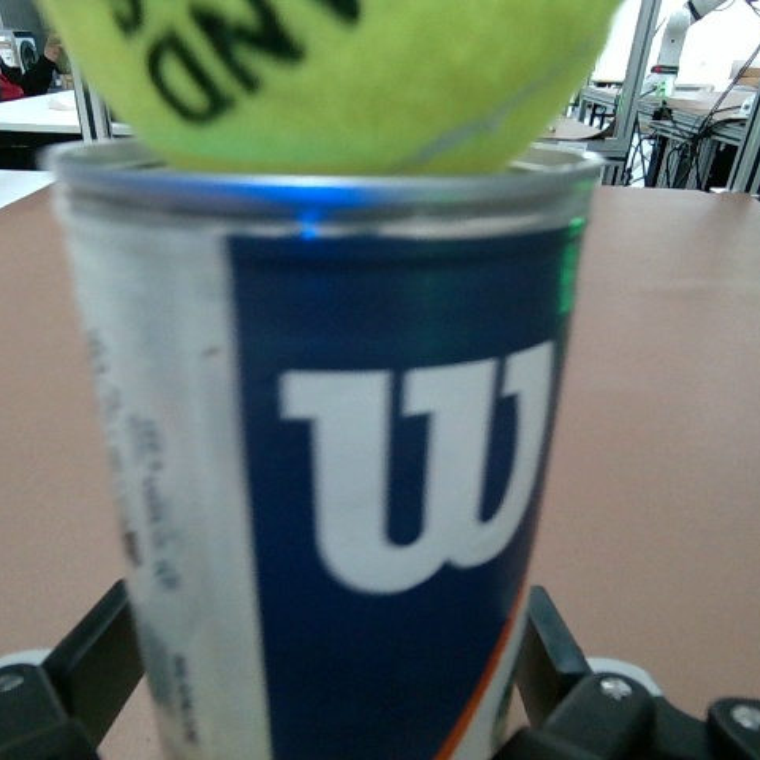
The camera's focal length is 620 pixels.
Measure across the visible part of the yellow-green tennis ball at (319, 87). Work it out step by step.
Physical size ≈ 6.1 cm
Opposite edges: (94, 87), (577, 87)
Size in pixels = 577 - 94 = 483 px
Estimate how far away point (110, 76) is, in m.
0.07
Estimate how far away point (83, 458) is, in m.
0.36
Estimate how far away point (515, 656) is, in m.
0.11
